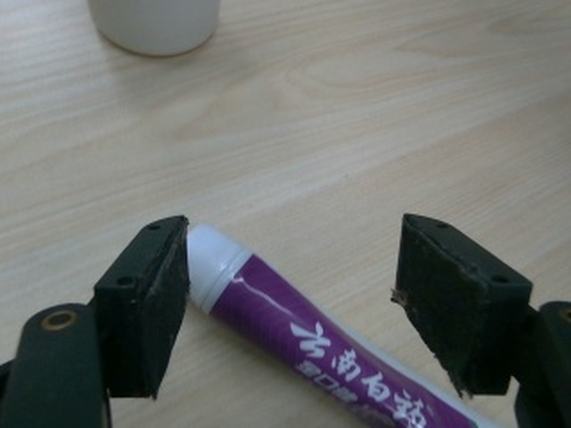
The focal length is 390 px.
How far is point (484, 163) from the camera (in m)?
0.22
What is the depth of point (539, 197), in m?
0.21
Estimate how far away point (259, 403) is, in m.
0.15
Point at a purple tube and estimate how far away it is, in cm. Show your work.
Position in the image: (241, 291)
Endpoints: (305, 377), (340, 329)
Apparent size = sqrt((340 - 305)^2 + (377 - 329)^2) = 59 px
Real size ≈ 2.0 cm
Depth = focal length * real size / apparent size = 390 * 2.0 / 59 = 13.2 cm
